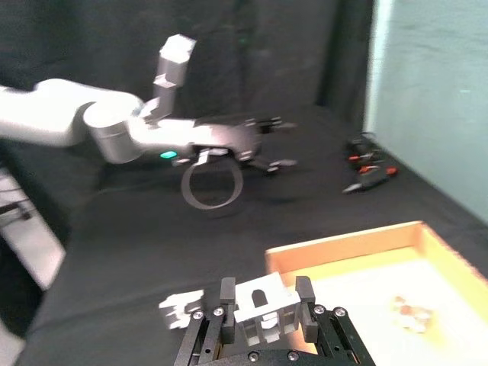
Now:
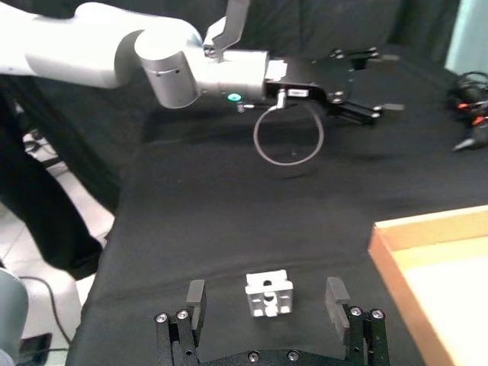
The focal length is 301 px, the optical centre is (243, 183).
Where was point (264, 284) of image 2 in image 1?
[180, 301]
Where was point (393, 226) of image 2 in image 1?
[279, 252]
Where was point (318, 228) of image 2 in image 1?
[232, 257]
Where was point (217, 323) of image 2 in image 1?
[142, 336]
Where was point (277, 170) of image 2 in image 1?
[204, 212]
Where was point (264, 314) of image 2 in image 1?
[177, 326]
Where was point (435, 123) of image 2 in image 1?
[336, 172]
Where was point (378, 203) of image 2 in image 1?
[282, 236]
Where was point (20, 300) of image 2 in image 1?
out of view
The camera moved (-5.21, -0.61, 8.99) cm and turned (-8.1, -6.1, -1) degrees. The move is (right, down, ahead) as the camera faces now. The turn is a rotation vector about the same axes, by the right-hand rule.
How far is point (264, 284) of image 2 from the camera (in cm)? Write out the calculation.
Match in image 1: (180, 301)
Lens distortion: small
Corrected for the turn = (180, 301) rotated by (8.1, 6.1, 1) degrees = (213, 252)
Disparity in x = 213 - 264 = -51 px
Pixels from centre = 213 - 243 = -30 px
Depth = (focal length * move right - pixels from centre * move ahead) / disparity = (301 * (-5.21) - (-30) * 8.99) / (-51) = (-1568.21 - (-269.7)) / (-51) = -1298.51 / (-51) = 25.5 cm
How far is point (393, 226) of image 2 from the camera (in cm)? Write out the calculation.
Match in image 1: (279, 252)
Lens distortion: small
Corrected for the turn = (279, 252) rotated by (8.1, 6.1, 1) degrees = (310, 210)
Disparity in x = 310 - 393 = -83 px
Pixels from centre = 310 - 243 = 67 px
Depth = (focal length * move right - pixels from centre * move ahead) / disparity = (301 * (-5.21) - 67 * 8.99) / (-83) = (-1568.21 - 602.33) / (-83) = -2170.54 / (-83) = 26.2 cm
